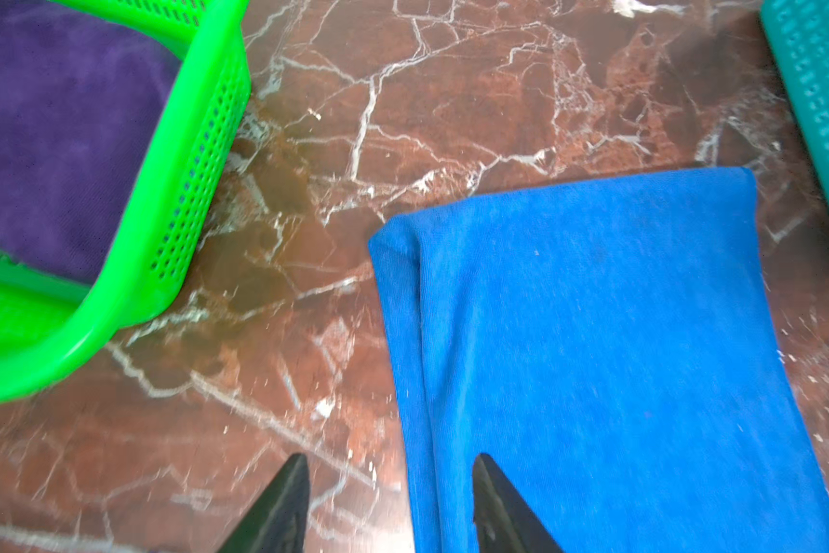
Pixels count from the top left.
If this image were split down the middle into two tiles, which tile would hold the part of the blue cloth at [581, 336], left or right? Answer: right
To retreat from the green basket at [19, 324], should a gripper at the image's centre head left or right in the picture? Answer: right
